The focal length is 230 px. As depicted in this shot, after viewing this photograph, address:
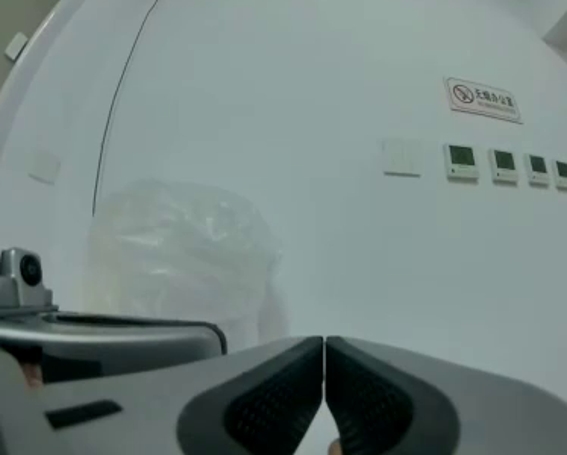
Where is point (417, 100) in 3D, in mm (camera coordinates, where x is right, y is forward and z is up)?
(324, 461, 319)

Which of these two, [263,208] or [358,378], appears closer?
[358,378]

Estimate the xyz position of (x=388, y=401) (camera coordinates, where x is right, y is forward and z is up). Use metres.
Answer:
(0.031, 0.057, -0.056)

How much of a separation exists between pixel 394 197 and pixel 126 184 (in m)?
0.647

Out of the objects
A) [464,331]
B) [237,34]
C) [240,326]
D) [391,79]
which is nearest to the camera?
[240,326]

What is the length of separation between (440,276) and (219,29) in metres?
0.926

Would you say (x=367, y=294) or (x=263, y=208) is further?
(x=263, y=208)

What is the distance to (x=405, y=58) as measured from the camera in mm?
483

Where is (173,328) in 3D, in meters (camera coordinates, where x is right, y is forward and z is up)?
(-0.045, 0.085, -0.040)

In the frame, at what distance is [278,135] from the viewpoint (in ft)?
1.627

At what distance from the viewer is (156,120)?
1.823 feet

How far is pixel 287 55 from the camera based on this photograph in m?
0.530

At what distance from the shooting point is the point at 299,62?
0.521m

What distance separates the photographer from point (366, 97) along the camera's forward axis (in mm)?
480

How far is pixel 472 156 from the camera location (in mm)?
420

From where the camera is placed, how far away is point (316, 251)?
44.9 cm

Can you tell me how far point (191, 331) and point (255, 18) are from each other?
84.9 cm

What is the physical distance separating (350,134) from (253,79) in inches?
11.50

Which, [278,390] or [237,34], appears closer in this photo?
[278,390]

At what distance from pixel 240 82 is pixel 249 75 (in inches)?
1.27

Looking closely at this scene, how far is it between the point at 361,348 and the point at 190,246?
0.201 m

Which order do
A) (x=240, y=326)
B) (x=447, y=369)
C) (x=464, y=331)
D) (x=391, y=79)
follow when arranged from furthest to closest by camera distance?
(x=391, y=79) → (x=464, y=331) → (x=240, y=326) → (x=447, y=369)

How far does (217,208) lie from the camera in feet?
0.842
